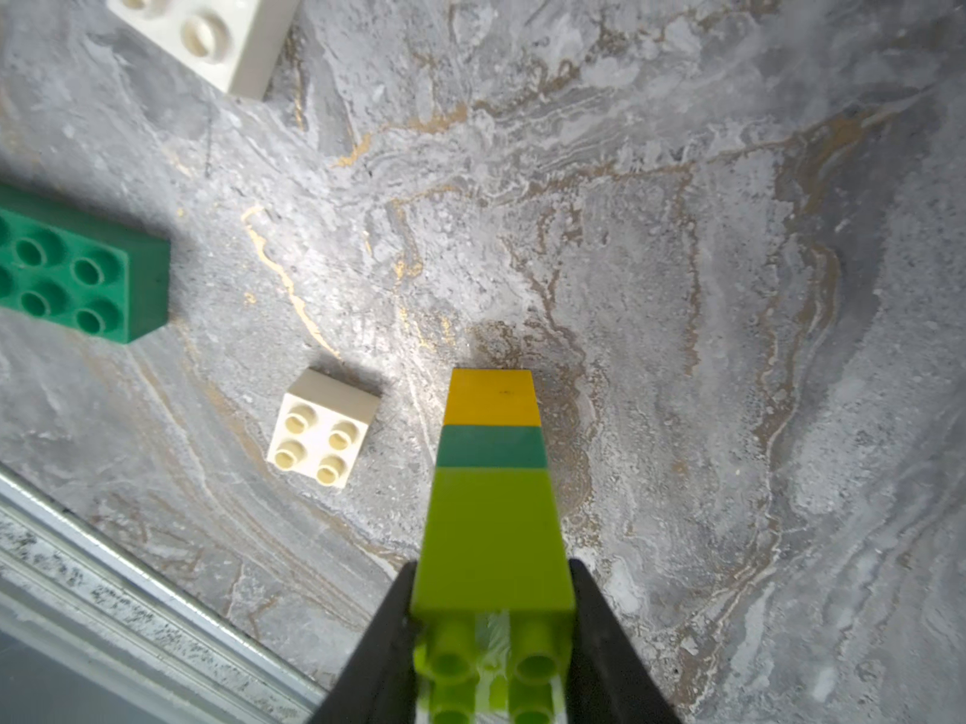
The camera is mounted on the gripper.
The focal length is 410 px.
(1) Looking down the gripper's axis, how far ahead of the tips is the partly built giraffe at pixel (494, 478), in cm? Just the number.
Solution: 1.5
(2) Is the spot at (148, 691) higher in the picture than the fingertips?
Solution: no
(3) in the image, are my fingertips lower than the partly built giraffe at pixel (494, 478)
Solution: yes
